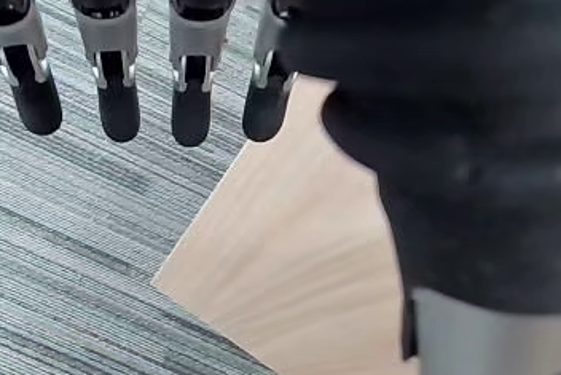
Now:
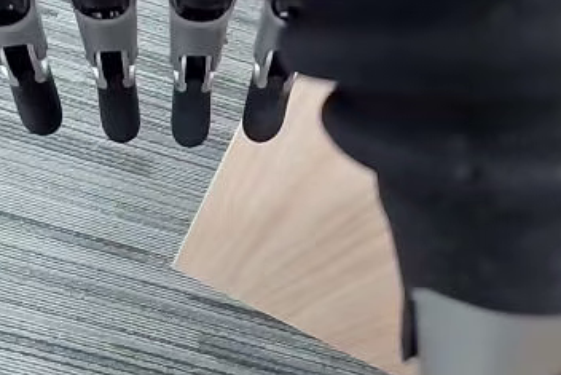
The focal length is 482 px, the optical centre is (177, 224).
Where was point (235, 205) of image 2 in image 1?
[214, 240]
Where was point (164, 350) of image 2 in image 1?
[131, 360]
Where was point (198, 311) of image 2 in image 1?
[168, 329]
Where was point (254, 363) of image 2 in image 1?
out of view
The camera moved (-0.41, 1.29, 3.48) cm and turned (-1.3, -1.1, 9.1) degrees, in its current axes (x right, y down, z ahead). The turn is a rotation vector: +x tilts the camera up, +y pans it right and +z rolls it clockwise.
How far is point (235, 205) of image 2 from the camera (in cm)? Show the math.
In image 1: (214, 240)
Lens distortion: small
With the camera's turn undone = (214, 240) rotated by (1.3, 1.1, -9.1) degrees = (224, 222)
Disparity in y = 222 − 205 = 17 px
Pixels from centre = 222 − 224 = -2 px
Depth = (focal length × move down − pixels from centre × move ahead) ÷ disparity = (482 × 1.29 − (-2) × 3.48) ÷ 17 = (621.78 − (-6.96)) ÷ 17 = 628.74 ÷ 17 = 37.0 cm
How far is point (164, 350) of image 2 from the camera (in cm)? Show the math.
In image 1: (131, 360)
Lens distortion: small
With the camera's turn undone = (131, 360) rotated by (1.3, 1.1, -9.1) degrees = (162, 353)
Disparity in y = 353 − 350 = 3 px, too small to triangulate
Depth ≈ 52.6 cm
